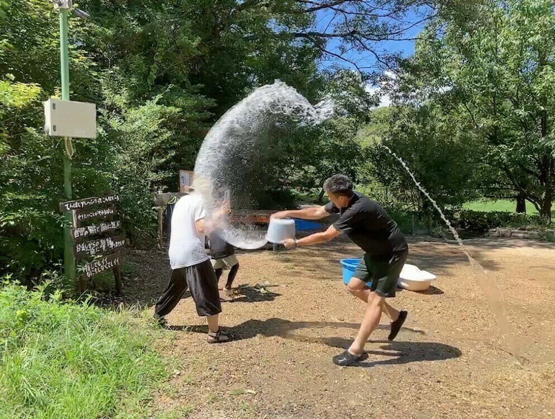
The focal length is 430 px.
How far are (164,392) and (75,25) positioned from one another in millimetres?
5835

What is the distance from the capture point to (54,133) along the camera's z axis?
432cm

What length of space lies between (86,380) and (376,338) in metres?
2.65

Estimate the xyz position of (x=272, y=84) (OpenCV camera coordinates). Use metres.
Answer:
(-0.14, -3.27, 11.34)

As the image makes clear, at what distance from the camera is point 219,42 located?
10.9 metres

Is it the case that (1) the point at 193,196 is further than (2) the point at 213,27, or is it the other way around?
(2) the point at 213,27

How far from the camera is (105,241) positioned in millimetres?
5016

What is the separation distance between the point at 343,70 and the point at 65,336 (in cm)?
1335

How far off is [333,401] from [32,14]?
18.0ft

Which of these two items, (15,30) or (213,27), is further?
(213,27)

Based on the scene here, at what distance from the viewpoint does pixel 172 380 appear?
3.25 meters

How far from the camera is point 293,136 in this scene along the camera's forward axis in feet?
40.0

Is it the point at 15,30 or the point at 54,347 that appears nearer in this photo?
the point at 54,347

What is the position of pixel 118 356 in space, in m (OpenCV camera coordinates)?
(-1.21, 1.13, 3.32)

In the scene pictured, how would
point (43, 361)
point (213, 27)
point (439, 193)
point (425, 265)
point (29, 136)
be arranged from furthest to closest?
1. point (439, 193)
2. point (213, 27)
3. point (425, 265)
4. point (29, 136)
5. point (43, 361)

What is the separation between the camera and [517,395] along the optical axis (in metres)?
3.16

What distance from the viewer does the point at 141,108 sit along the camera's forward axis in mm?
8320

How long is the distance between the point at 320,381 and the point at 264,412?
598 millimetres

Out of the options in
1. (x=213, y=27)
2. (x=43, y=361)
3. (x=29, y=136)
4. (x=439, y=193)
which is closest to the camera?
(x=43, y=361)

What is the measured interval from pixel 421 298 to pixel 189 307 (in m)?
3.02

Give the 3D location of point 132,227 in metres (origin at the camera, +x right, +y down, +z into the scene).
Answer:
(-2.47, 0.30, 7.37)

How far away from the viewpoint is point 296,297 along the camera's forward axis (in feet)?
18.6

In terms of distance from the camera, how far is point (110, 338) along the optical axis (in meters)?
3.55
